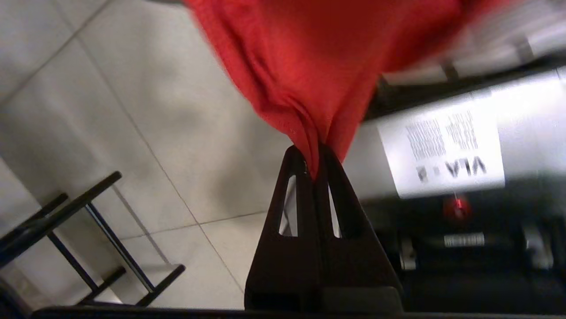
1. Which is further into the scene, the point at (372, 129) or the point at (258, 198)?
The point at (258, 198), by depth.
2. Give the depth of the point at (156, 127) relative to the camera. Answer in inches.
About 30.8 inches.
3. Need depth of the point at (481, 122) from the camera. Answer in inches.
Roughly 10.5 inches from the viewpoint.
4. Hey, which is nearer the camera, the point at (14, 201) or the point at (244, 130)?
The point at (244, 130), by the look of it.
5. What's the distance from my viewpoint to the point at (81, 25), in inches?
It's roughly 28.1 inches from the lens.
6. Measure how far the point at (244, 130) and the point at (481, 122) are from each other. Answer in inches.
About 19.9 inches apart.
